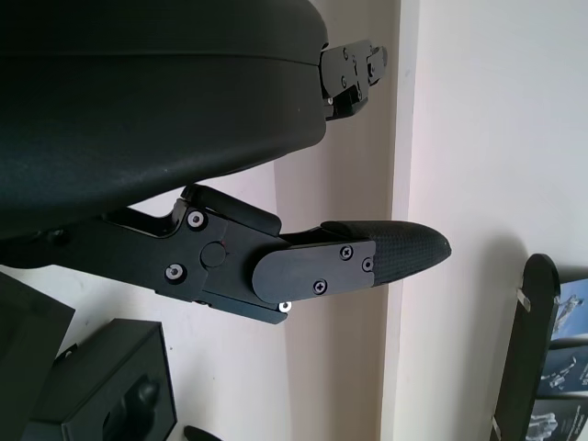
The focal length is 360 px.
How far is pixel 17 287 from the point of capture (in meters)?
0.109

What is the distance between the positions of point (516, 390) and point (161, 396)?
39.9 centimetres

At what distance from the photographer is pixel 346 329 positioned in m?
0.475

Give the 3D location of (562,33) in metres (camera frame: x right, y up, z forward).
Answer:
(0.249, 0.169, 0.331)

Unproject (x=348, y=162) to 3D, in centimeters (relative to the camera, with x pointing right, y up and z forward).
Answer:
(6.1, 6.0, 39.9)

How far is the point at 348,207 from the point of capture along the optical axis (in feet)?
1.366

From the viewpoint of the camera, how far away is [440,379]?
1.480 feet

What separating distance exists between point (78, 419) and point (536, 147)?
426 mm

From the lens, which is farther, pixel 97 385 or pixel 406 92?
pixel 406 92

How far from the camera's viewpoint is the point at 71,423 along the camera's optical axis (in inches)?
5.77

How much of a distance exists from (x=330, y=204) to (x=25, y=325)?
0.336m

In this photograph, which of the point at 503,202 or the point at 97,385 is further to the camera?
the point at 503,202

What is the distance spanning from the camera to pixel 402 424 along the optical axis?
47.5cm

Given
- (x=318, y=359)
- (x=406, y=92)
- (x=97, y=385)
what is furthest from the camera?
(x=318, y=359)

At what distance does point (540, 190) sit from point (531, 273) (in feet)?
0.291

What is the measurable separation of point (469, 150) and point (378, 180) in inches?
3.74

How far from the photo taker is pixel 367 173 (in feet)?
1.305

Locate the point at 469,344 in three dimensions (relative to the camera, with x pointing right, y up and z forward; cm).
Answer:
(21.4, -15.4, 43.3)

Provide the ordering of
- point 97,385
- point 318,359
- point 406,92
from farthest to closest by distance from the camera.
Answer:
1. point 318,359
2. point 406,92
3. point 97,385

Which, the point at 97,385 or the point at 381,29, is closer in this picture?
the point at 97,385

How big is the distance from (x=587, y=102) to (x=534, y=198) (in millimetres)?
102

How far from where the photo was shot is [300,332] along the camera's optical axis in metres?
0.491

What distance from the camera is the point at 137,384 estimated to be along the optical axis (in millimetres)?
190
